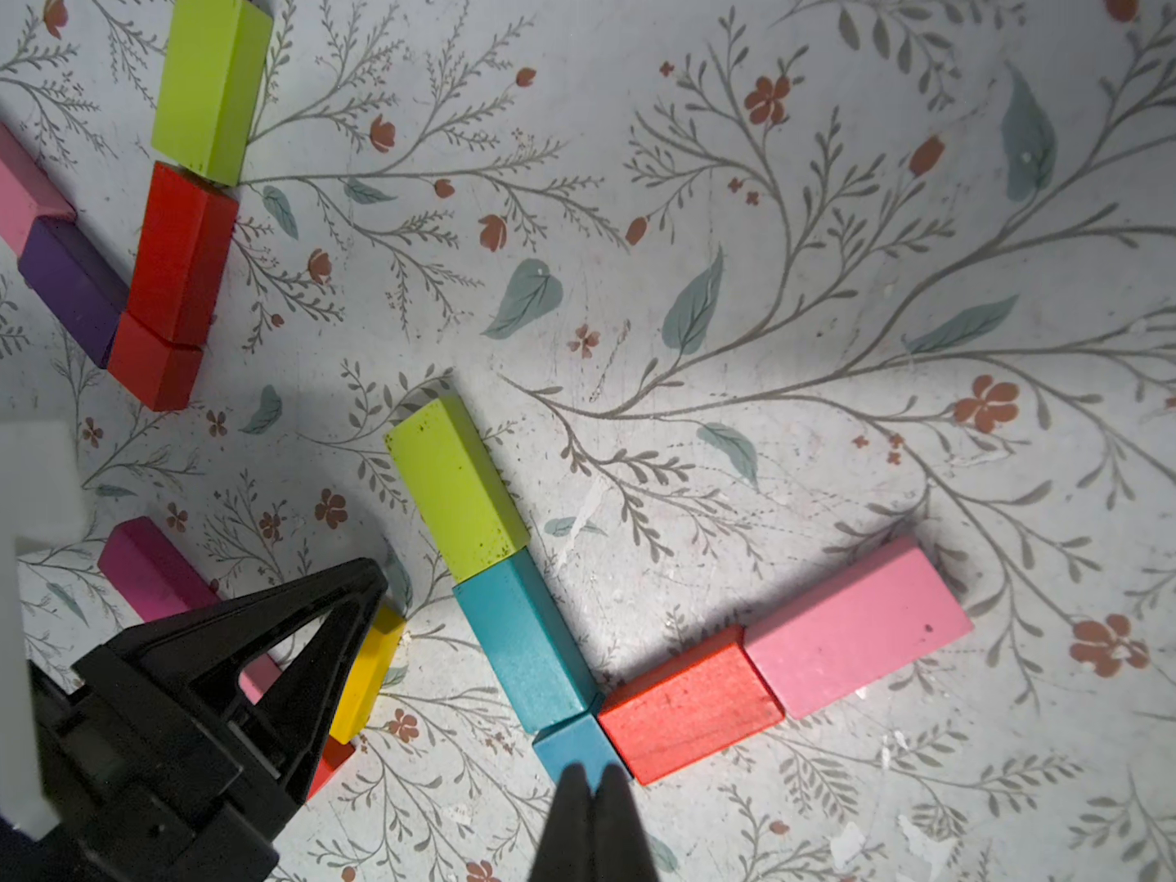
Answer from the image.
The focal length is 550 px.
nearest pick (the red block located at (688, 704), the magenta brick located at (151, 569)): The red block
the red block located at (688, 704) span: 2.3 inches
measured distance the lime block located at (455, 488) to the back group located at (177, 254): 5.8 inches
